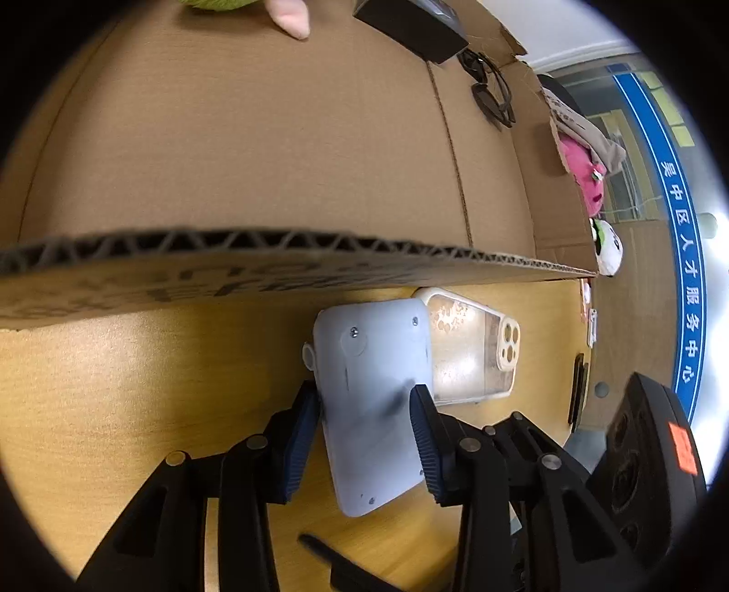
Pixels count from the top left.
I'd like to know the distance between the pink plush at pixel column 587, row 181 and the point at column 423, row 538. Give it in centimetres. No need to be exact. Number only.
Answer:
64
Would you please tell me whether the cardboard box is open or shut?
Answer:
It is open.
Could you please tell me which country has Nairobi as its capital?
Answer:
Kenya
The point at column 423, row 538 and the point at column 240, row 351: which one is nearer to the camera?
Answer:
point at column 240, row 351
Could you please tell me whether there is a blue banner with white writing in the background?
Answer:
Yes, there is a blue banner with white writing on the right side.
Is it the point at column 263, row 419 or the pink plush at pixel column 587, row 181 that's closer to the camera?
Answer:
point at column 263, row 419
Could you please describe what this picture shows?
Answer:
A black two-fingered gripper is positioned around a pale, rounded rectangular object on a wooden surface, beside a phone case and a cardboard box holding a few items.
